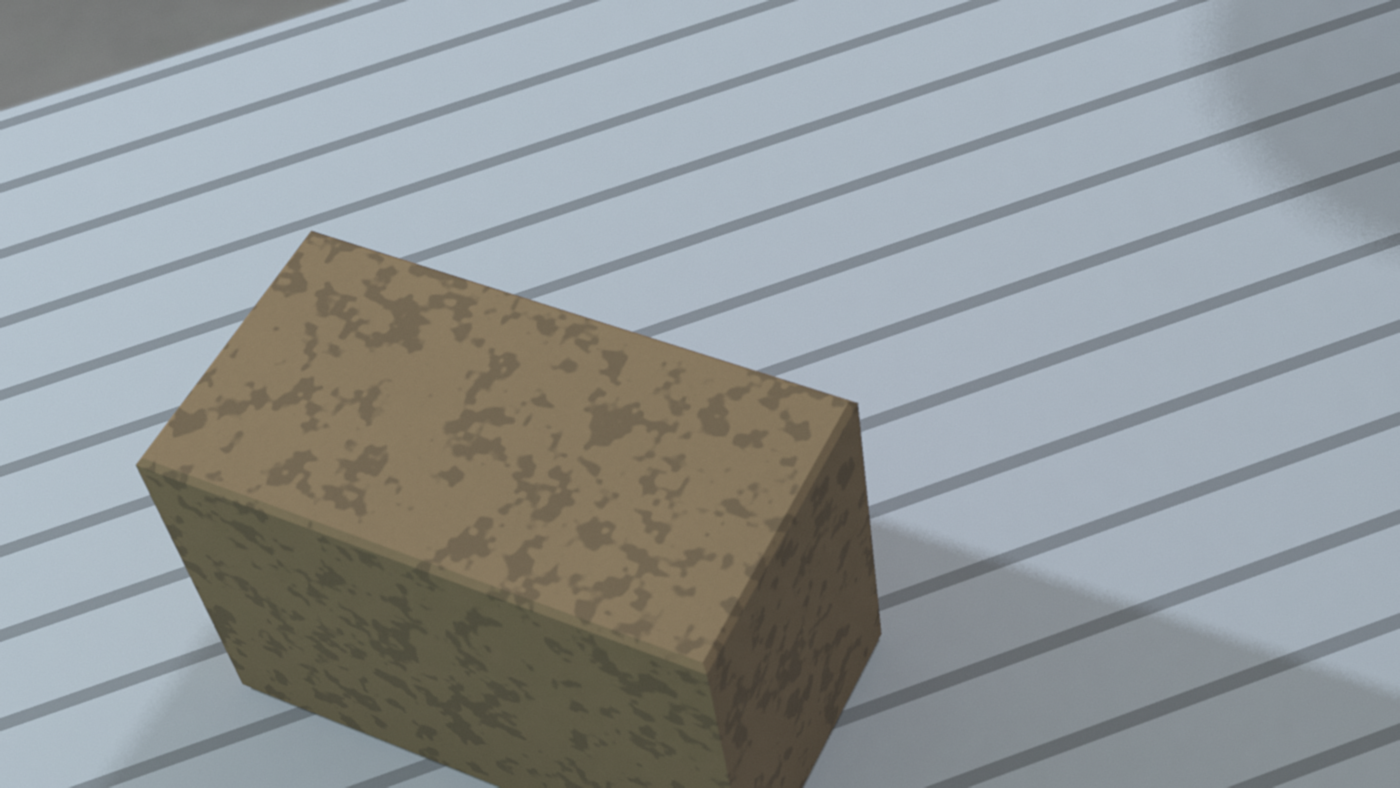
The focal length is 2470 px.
* **closer one (the box at pixel (x=521, y=532), the spot at (x=429, y=74)):** the box at pixel (x=521, y=532)
* **farther item, the spot at (x=404, y=625) vs the spot at (x=763, y=135):** the spot at (x=763, y=135)
* **the spot at (x=840, y=125) depth:** 385 mm
* **line length the spot at (x=429, y=74) to the box at pixel (x=521, y=532):** 142 mm
* **the spot at (x=95, y=447) z distance from camera:** 361 mm
* **lens-to-spot at (x=1298, y=345) distance:** 348 mm
